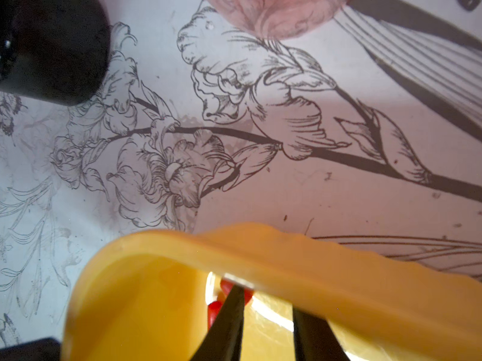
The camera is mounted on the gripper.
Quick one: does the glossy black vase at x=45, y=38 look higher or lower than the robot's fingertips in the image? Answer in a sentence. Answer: In the image, the glossy black vase at x=45, y=38 appears higher than the robot's fingertips.
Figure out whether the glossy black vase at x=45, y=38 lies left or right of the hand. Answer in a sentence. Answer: Relative to my fingers, the glossy black vase at x=45, y=38 is on my left.
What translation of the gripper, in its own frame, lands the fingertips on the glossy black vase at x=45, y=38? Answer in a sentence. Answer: In the end effector's own frame, reaching the glossy black vase at x=45, y=38 takes a move of 14.6 cm to the left, 10.4 cm up and 9.1 cm forward.
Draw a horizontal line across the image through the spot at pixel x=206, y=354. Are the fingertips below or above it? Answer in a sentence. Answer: In the image, the fingertips are above the spot at pixel x=206, y=354.
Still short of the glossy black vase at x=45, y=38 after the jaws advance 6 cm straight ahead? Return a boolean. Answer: true
